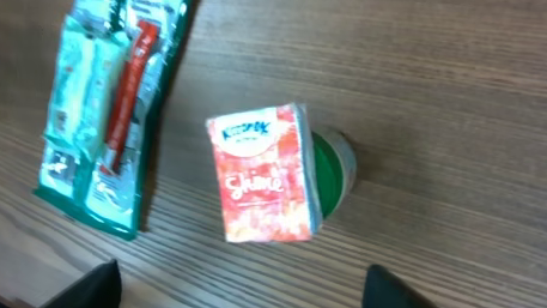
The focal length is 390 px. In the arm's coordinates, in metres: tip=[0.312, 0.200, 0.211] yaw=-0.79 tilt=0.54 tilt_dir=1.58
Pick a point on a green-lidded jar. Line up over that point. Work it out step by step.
Green-lidded jar: pixel (334, 159)
Where the gripper would land: (342, 184)
Error right in the image ≈ -0.005 m
Error up in the image ≈ 0.015 m
Image right, in the arm's axes = (cos(yaw), sin(yaw)) = (cos(-0.79), sin(-0.79)) = (0.704, -0.710)
Image up, in the arm's axes = (-sin(yaw), cos(yaw)) = (0.710, 0.704)
Move = error right × image right + error up × image up = -0.005 × (0.704, -0.710) + 0.015 × (0.710, 0.704) = (0.007, 0.014) m
Goal = tip + move = (0.312, 0.200) + (0.007, 0.014) = (0.319, 0.214) m
Distance to move = √(0.007² + 0.014²) = 0.016 m
Lined up to begin with (within 0.02 m)? 0.016 < 0.02, so yes
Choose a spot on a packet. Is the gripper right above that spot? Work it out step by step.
Packet: pixel (260, 137)
Where the gripper would land: (342, 184)
Error right in the image ≈ -0.038 m
Error up in the image ≈ 0.030 m
Image right, in the arm's axes = (cos(yaw), sin(yaw)) = (cos(-0.79), sin(-0.79)) = (0.704, -0.710)
Image up, in the arm's axes = (-sin(yaw), cos(yaw)) = (0.710, 0.704)
Move = error right × image right + error up × image up = -0.038 × (0.704, -0.710) + 0.030 × (0.710, 0.704) = (-0.005, 0.048) m
Goal = tip + move = (0.312, 0.200) + (-0.005, 0.048) = (0.307, 0.248) m
Distance to move = √((-0.005)² + 0.048²) = 0.048 m
Lined up (within 0.02 m)? 0.048 ≥ 0.02, so no
